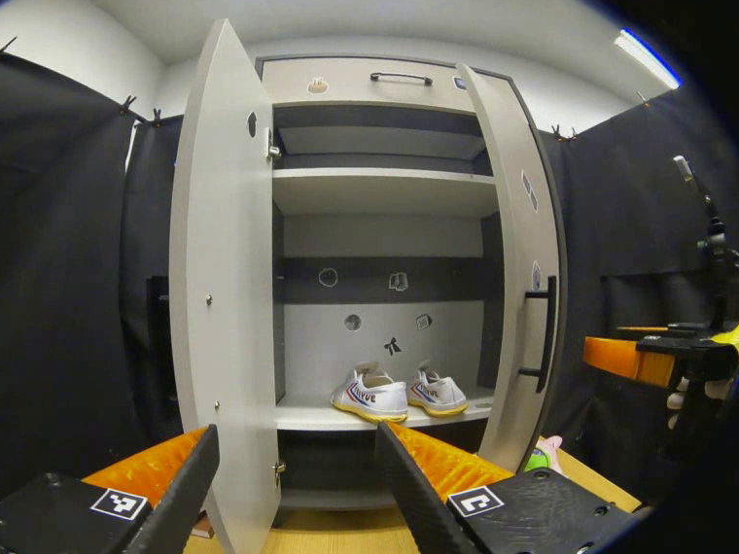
### How far is the drawer near (401, 77) located from the point at (379, 180)?
0.237 metres

### Determine the distance from the point at (96, 210) to the point at (378, 386).
0.888 metres

### Straight-line distance, the point at (41, 284) to the point at (407, 493)?
0.853 metres

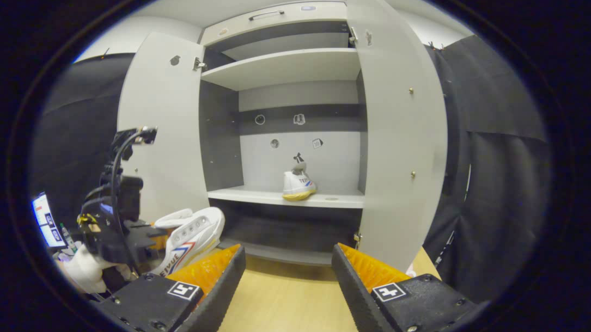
### How far is the point at (316, 139) located from the shelf near (334, 200)?
0.302 metres

### Determine the distance from the point at (312, 216) to the point at (342, 105).
0.520 metres

### Straight-line distance, the point at (248, 84) to the point at (162, 117)?
0.350 metres

